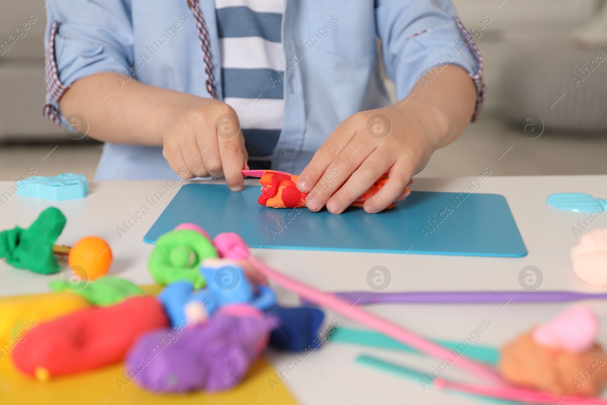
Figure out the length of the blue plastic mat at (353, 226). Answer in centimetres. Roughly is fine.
24 cm

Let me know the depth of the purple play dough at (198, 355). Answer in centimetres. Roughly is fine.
34 cm

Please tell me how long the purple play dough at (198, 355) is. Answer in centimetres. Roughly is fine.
7 cm

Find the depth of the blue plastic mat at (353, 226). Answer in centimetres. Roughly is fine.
55 cm

